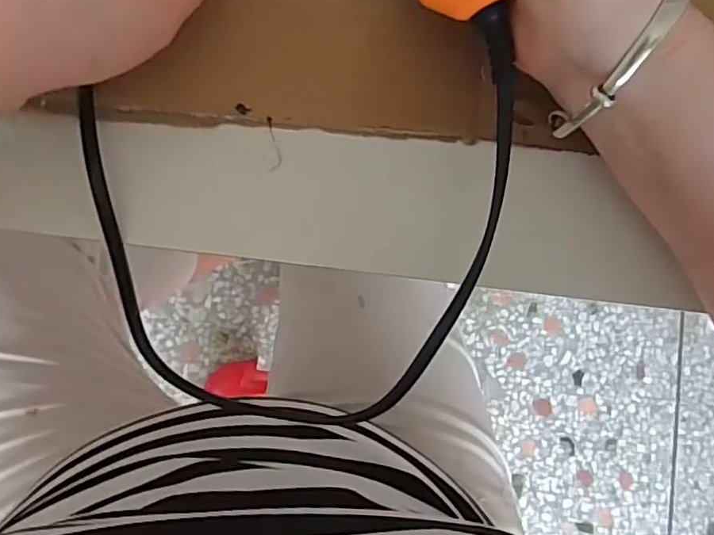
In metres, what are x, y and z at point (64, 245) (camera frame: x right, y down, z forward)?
(-0.237, -0.019, 0.517)

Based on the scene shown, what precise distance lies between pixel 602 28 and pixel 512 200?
88 millimetres

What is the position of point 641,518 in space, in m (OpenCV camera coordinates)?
(0.489, 0.428, 1.019)

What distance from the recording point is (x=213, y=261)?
0.99 metres

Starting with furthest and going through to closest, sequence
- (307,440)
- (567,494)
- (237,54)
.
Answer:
(567,494), (307,440), (237,54)

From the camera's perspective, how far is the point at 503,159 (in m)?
0.21

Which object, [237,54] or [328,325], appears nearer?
[237,54]

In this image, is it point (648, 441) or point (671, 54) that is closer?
point (671, 54)

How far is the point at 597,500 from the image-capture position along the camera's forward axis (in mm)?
1014

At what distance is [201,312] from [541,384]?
0.58 m

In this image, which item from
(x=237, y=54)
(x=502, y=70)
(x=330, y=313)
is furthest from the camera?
(x=330, y=313)

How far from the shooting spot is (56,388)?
1.511ft

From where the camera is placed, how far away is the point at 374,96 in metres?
0.23

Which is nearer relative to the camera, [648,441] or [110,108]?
[110,108]

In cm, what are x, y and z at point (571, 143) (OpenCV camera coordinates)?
(8.2, -4.8, 22.5)

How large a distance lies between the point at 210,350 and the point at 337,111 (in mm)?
824

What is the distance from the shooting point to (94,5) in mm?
171

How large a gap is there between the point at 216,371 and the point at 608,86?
0.90 m

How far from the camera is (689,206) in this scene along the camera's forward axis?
192 mm

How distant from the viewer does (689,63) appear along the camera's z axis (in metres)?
0.17

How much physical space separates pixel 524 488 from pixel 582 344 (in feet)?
0.85

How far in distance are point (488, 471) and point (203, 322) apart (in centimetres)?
67.3

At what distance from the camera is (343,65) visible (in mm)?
231
